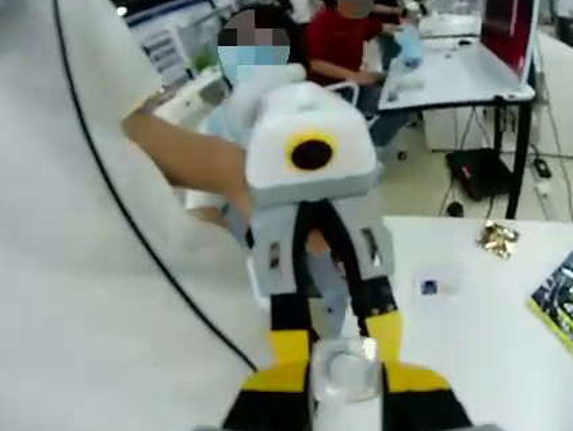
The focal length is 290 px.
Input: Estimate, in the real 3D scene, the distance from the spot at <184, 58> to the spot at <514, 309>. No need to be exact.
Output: About 5659 millimetres
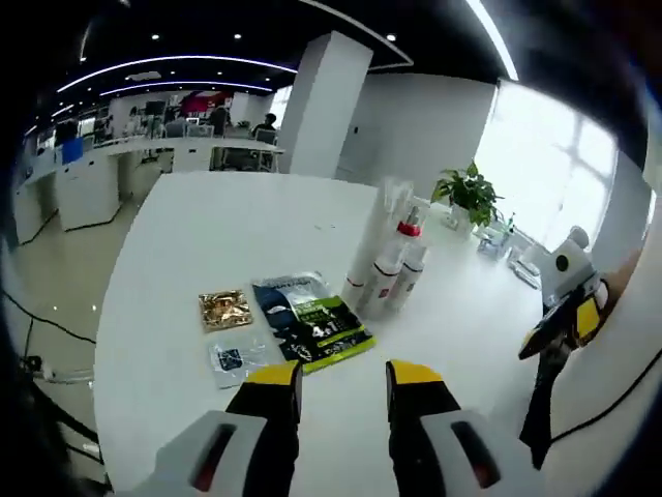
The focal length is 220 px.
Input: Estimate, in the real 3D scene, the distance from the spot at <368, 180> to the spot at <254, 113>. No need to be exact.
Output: About 4332 millimetres
